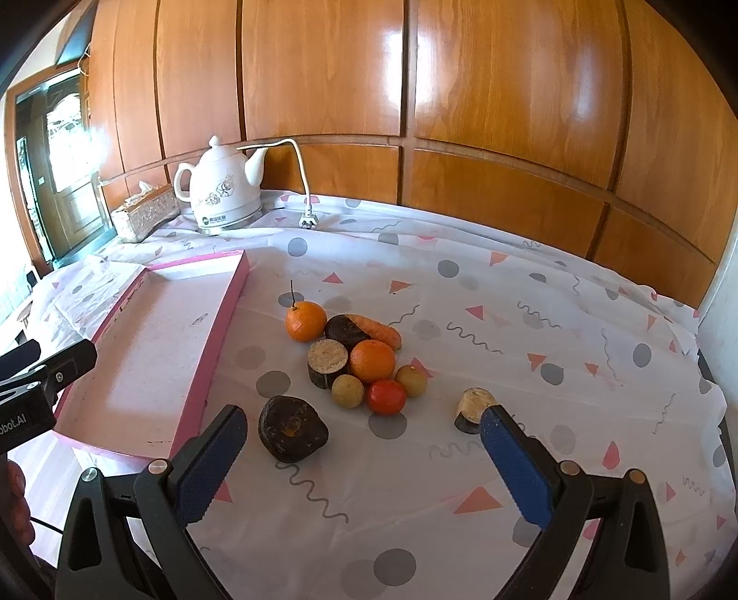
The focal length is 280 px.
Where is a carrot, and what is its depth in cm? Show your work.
Pixel: (380, 332)
Edges: (347, 314), (401, 343)
Span in the image = √((401 - 347)² + (343 - 314)²) = 61 px
Real span ≈ 5.8 cm
Distance from the camera = focal length · real span / span in the image = 280 · 5.8 / 61 = 26.6 cm
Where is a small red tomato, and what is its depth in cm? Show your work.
Pixel: (385, 396)
Edges: (366, 394), (405, 400)
Span in the image = √((405 - 366)² + (400 - 394)²) = 39 px
Real span ≈ 3.1 cm
Distance from the camera = focal length · real span / span in the image = 280 · 3.1 / 39 = 22.3 cm
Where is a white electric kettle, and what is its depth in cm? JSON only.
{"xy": [224, 192], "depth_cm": 44.8}
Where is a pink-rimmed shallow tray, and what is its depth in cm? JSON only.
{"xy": [139, 405], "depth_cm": 20.3}
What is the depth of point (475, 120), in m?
0.35
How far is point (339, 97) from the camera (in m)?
0.40
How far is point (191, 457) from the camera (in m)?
0.07
